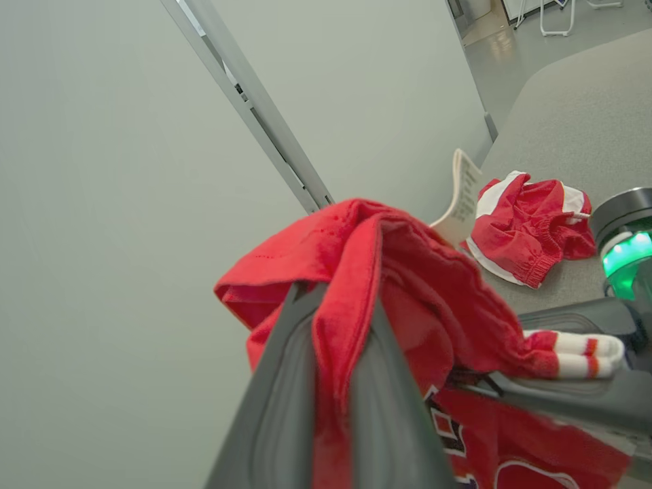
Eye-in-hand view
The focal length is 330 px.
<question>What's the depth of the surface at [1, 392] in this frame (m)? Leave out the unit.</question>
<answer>0.391</answer>
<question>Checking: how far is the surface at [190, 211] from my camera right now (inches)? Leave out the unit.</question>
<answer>22.0</answer>
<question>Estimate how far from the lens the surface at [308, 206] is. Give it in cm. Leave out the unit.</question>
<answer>73.4</answer>
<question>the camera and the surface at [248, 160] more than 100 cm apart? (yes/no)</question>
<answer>No.</answer>
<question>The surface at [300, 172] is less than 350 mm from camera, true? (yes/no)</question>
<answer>No.</answer>
